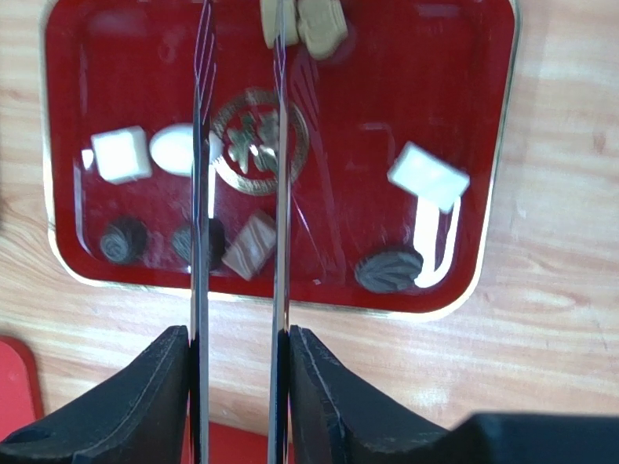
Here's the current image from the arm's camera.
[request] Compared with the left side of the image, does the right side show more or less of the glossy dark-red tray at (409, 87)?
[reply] more
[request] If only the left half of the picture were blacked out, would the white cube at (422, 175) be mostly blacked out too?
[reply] no
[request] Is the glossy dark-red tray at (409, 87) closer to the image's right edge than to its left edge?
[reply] yes
